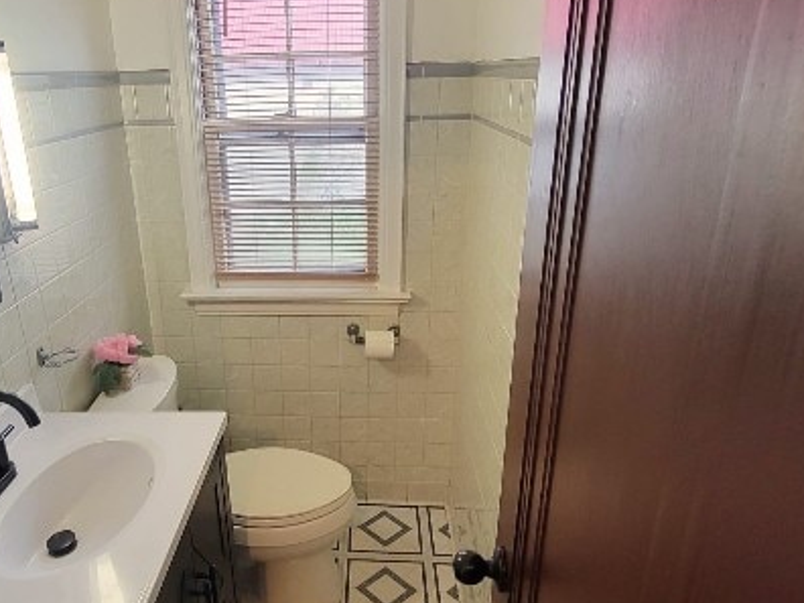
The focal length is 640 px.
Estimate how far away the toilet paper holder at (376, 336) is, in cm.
228.5
